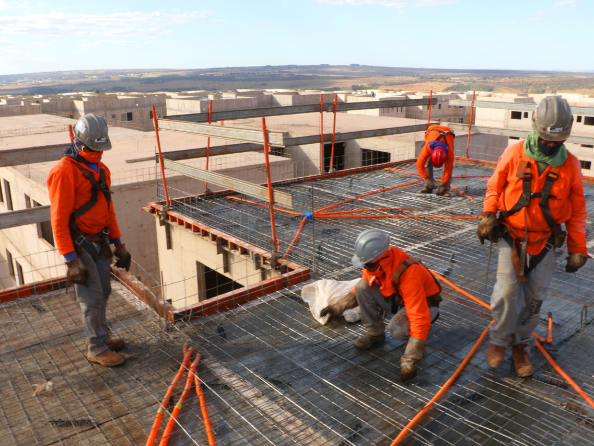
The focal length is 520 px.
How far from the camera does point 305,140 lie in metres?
11.0

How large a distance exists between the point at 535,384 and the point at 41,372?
4272 mm

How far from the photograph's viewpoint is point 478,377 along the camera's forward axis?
449 cm

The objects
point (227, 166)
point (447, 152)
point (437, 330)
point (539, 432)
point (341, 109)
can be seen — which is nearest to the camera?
point (539, 432)

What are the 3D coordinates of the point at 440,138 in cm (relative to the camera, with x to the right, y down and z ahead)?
(269, -159, 986)

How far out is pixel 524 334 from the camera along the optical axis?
4415 mm

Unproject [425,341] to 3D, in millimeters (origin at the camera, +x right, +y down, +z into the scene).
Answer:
(1080, 996, 4408)

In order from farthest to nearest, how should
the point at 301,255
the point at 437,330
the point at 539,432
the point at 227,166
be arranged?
the point at 227,166 → the point at 301,255 → the point at 437,330 → the point at 539,432

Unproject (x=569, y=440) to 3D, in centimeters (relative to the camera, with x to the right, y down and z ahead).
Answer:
(191, 153, 370)

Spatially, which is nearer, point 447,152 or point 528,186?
point 528,186

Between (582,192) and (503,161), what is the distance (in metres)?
0.65

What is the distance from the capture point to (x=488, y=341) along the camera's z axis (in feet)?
16.7

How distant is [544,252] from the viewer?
13.7ft

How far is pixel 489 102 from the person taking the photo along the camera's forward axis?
12.7 m

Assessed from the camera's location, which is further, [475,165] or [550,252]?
[475,165]

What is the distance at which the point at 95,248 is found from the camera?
4533mm

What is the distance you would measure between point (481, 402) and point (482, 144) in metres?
23.4

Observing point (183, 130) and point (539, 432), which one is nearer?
point (539, 432)

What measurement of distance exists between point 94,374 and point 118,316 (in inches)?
50.1

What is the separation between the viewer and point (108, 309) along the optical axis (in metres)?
6.01

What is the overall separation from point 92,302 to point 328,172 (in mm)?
8414

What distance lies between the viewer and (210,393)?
4304mm

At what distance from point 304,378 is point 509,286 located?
1859 millimetres
